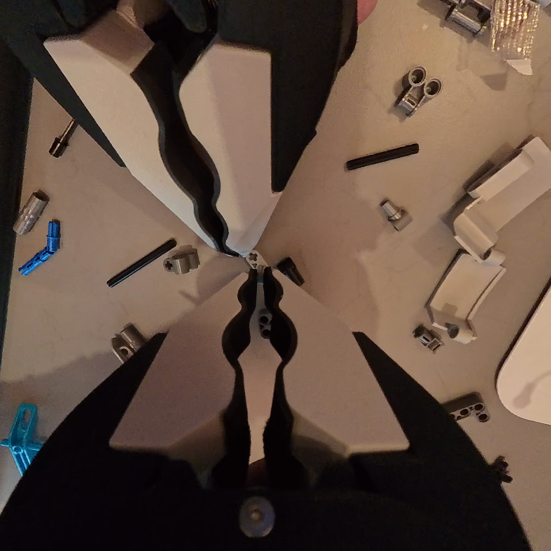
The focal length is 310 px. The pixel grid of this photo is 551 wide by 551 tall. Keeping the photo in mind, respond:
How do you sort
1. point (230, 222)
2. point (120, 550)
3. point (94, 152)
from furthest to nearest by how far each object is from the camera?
point (94, 152), point (230, 222), point (120, 550)

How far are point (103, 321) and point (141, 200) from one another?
0.256 feet

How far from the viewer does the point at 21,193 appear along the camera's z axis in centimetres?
16.3

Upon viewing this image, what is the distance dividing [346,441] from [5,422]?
265mm

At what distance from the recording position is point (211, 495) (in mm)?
49

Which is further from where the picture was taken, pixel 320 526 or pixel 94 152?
pixel 94 152

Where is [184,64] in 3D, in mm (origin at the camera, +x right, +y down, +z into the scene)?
(-23, -53, 82)

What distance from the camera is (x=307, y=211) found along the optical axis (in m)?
0.16

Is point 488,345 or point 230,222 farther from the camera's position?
point 488,345

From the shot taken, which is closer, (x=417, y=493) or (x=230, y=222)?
(x=417, y=493)

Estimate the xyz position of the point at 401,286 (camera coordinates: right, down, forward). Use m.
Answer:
(0.067, 0.007, 0.170)

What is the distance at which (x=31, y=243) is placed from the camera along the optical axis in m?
0.17

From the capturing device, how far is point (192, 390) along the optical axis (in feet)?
0.24

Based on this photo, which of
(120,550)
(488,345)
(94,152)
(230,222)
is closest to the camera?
(120,550)

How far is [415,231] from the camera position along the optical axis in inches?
6.37

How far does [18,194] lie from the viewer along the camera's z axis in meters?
0.16

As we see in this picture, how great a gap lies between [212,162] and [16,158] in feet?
0.41

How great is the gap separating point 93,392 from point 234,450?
5.93 inches

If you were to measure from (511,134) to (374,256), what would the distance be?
7.6cm

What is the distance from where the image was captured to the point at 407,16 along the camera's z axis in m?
0.14

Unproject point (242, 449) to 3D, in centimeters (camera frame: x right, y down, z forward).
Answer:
(-2.2, 11.8, 19.8)

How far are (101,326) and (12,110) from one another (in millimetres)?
114

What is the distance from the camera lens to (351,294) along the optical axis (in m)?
0.17
